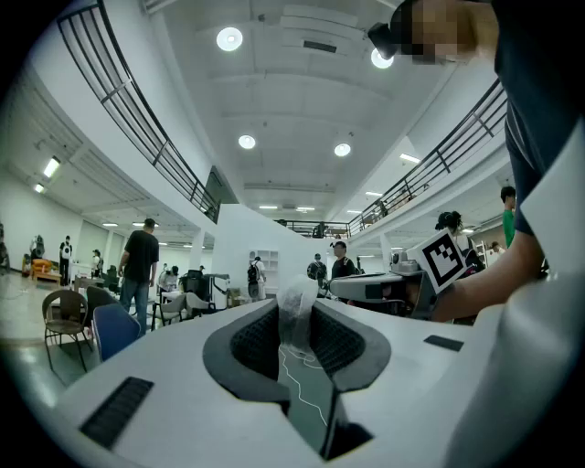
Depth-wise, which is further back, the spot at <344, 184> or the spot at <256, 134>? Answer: From the camera's viewpoint, the farther of the spot at <344, 184> and the spot at <256, 134> is the spot at <344, 184>.
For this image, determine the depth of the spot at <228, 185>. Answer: The spot at <228, 185> appears at a camera distance of 7.16 meters.
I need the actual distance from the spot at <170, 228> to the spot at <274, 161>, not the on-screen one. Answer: The distance from the spot at <170, 228> to the spot at <274, 161> is 6.29 meters.
